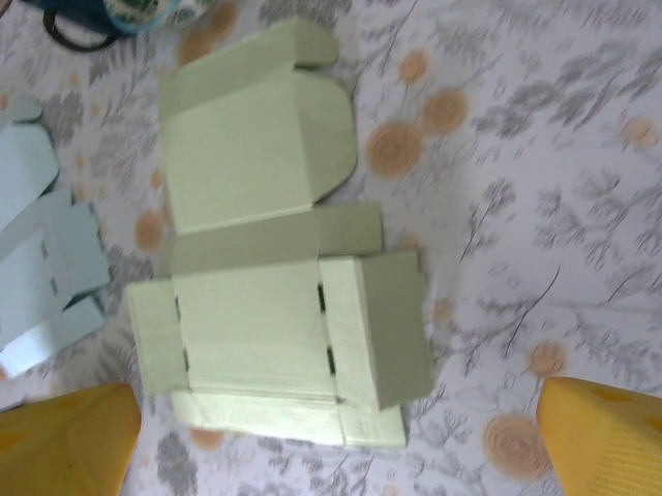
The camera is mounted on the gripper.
How far does the camera sit from the box near [259, 310]? I need it in centimeters.
30.9 cm
Estimate how far from the lens the surface at [417, 358] is. I need it in centimeters.
26.0 cm
If I'm looking through this camera, how far away is the surface at [475, 350]? I need it in centimeters.
25.2 cm
The surface at [91, 353] — depth? I need it in centimeters.
44.7 cm
What's the z-distance of the surface at [369, 209] from the camera? I need it in centimeters.
28.3 cm
The surface at [470, 311] and the surface at [36, 457]: which of them is farther from the lens?
the surface at [470, 311]
